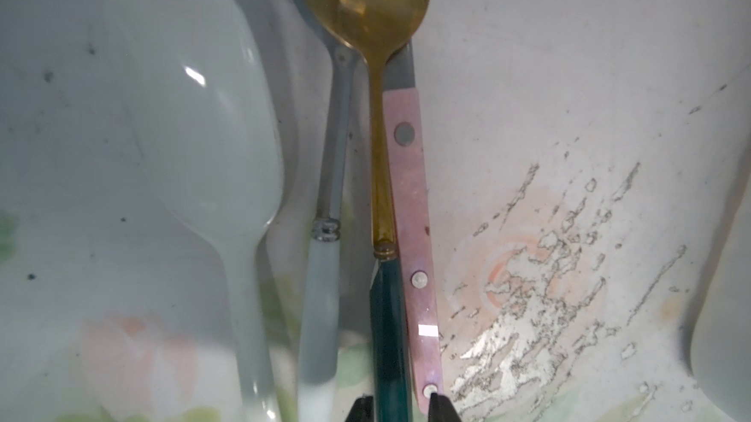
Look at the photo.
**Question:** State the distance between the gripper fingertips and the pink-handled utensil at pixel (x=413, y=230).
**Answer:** 5.2cm

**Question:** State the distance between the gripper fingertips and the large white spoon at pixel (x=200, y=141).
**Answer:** 9.5cm

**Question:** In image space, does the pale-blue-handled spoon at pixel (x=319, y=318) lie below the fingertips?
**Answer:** no

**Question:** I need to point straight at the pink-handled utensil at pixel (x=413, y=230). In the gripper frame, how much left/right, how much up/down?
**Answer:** right 0.3cm, up 4.6cm

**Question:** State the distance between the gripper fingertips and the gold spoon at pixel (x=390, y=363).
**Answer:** 1.2cm

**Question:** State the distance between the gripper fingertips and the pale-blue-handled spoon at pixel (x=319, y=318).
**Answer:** 3.7cm

